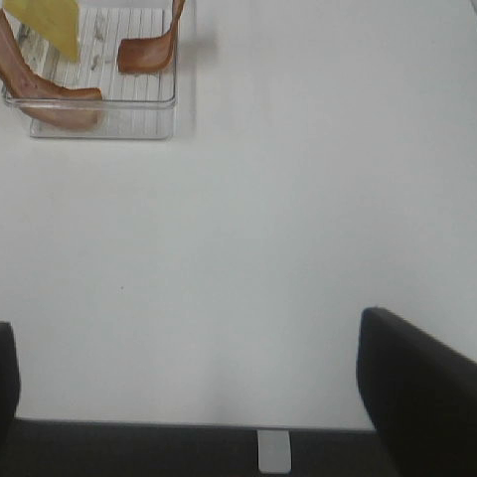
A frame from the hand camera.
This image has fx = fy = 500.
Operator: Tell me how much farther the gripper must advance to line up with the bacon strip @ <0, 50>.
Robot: 11.2 in.
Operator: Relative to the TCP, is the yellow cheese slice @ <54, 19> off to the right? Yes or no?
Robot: No
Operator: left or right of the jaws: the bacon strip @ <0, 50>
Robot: Left, I think.
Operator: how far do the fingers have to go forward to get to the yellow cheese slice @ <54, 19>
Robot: It's 14.9 in.
